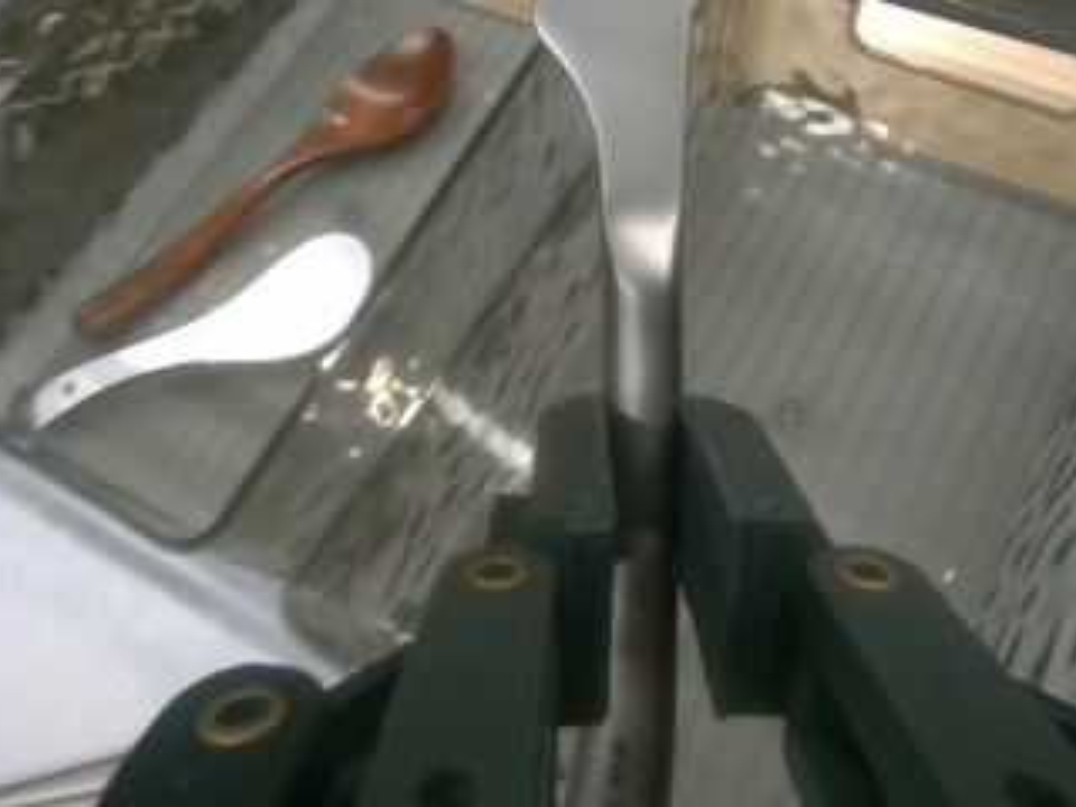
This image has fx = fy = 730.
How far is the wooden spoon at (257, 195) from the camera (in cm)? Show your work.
Real size: about 17.7 cm
Endpoints: (77, 330), (451, 50)
Apparent size = sqrt((451 - 77)^2 + (330 - 50)^2) = 467 px
Depth = focal length * real size / apparent size = 730 * 17.7 / 467 = 27.7 cm
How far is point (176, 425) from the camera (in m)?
0.260
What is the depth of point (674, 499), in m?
0.091
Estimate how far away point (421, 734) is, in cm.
5.0
